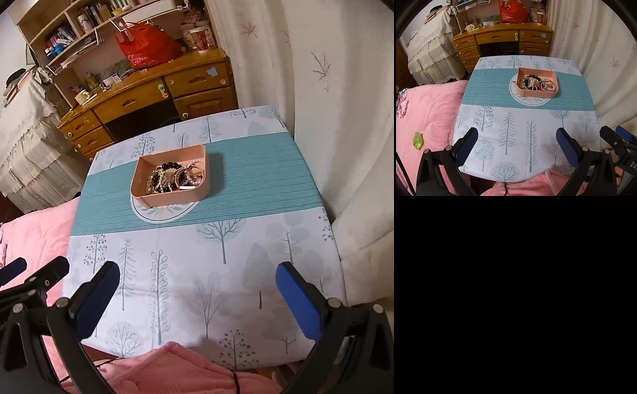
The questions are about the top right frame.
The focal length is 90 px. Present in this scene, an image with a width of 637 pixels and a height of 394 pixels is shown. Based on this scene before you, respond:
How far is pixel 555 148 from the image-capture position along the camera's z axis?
0.925 feet

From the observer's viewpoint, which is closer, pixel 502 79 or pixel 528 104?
pixel 528 104

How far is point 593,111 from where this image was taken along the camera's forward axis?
0.338 meters

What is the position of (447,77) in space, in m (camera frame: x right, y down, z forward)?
(-1.147, -0.407, 1.201)

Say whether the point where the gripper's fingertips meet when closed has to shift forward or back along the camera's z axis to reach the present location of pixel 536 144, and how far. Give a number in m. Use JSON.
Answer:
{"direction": "forward", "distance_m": 0.165}

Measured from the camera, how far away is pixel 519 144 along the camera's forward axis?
0.299m

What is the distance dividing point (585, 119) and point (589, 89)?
0.624ft

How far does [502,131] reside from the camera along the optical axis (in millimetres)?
323

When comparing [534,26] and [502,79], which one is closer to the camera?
[502,79]

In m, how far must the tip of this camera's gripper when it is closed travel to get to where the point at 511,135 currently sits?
0.203

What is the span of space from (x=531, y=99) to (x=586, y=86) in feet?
1.122

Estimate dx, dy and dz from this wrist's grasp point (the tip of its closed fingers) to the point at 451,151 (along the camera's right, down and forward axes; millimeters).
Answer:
(-58, 10, -70)

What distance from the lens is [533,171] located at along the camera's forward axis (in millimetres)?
248

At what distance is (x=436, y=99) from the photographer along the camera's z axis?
55.0 centimetres

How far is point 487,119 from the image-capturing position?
0.345 metres

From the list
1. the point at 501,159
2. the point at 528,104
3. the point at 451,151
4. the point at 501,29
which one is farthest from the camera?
the point at 501,29

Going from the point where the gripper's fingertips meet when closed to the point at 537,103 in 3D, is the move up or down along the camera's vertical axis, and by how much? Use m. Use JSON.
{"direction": "up", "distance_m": 0.030}

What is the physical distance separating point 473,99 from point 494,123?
6.21 inches

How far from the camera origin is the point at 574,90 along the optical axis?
39.6 cm

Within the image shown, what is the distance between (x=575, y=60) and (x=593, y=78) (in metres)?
0.251

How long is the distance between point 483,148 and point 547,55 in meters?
1.095

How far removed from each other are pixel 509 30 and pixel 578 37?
2.126 feet

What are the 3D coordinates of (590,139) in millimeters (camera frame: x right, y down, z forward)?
(324, 161, 278)

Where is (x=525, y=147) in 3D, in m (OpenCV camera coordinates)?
(0.034, 0.157, 0.293)

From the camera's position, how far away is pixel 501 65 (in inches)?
19.30

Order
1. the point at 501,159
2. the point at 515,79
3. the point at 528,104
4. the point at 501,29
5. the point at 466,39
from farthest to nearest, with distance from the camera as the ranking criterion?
1. the point at 466,39
2. the point at 501,29
3. the point at 515,79
4. the point at 528,104
5. the point at 501,159
